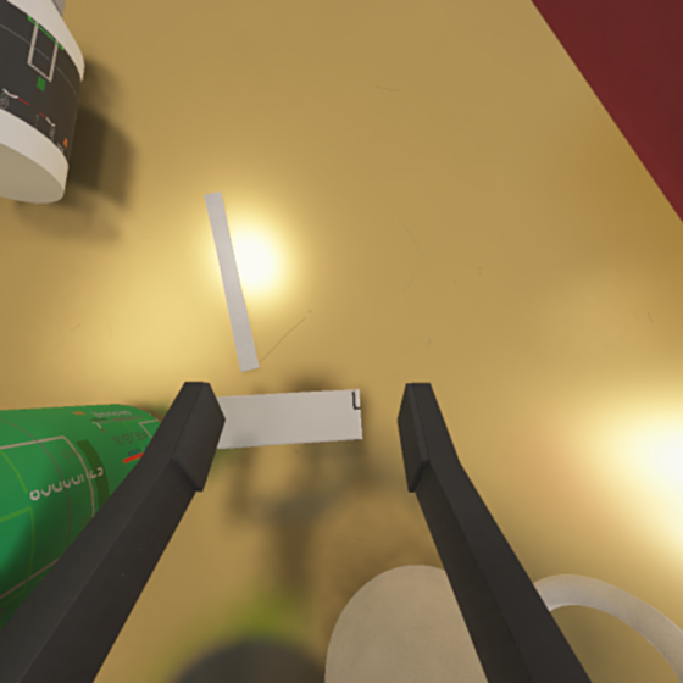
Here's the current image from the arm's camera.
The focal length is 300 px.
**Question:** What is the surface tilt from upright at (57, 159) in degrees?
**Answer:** 11 degrees.

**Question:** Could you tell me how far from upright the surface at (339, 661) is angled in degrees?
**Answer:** 5 degrees.

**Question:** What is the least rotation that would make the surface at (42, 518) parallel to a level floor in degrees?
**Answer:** 90 degrees.

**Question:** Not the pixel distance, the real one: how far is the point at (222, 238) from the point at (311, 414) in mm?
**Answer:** 110 millimetres.

